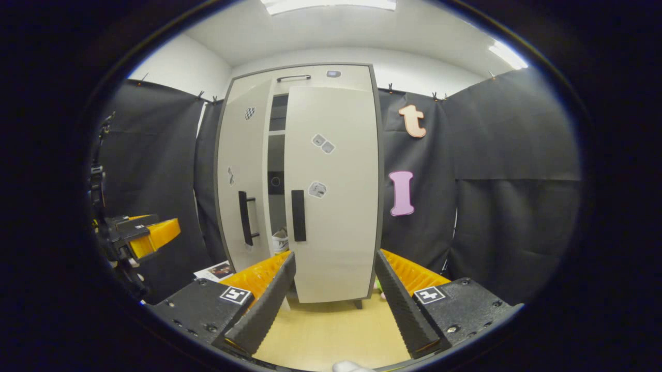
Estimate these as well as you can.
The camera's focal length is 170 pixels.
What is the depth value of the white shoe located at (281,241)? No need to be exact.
52 centimetres
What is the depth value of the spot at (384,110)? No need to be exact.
101 centimetres
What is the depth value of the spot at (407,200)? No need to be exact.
103 centimetres
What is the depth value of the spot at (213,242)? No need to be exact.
99 centimetres
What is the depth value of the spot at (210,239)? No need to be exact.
99 centimetres
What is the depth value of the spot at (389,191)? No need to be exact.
105 centimetres
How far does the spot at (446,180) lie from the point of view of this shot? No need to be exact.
99 centimetres
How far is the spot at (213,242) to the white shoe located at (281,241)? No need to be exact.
93 centimetres
